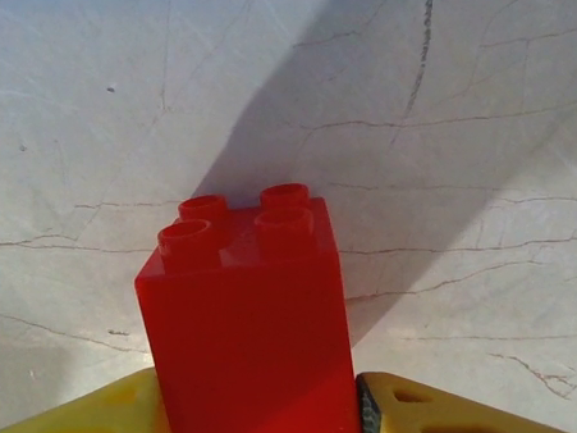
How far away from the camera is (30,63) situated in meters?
0.096

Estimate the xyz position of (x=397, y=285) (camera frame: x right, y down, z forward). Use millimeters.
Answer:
(23, 15, 110)

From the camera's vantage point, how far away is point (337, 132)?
0.328 ft

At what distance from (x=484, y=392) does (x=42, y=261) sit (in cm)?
10.5

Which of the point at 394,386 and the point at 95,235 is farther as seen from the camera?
the point at 95,235

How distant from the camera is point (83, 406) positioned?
0.245 ft

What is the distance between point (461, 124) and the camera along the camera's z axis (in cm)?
10.0

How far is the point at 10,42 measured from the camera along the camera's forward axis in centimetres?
9.5

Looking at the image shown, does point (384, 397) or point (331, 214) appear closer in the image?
point (384, 397)

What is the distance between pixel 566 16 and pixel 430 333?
0.069 m

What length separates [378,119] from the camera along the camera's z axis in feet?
0.326

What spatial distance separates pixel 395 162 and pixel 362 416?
4.8 cm

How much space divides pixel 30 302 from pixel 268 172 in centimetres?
6.3

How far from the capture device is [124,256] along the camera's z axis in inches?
4.26

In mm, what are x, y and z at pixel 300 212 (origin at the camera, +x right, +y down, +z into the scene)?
(2, -1, 84)

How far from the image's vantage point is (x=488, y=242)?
107 millimetres

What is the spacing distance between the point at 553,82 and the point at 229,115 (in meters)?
0.062

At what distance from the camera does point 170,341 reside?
7.8 centimetres

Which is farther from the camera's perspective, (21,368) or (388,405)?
(21,368)

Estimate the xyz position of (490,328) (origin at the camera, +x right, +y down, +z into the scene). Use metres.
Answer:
(0.045, 0.025, 0.113)

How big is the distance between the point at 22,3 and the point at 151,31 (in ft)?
0.083
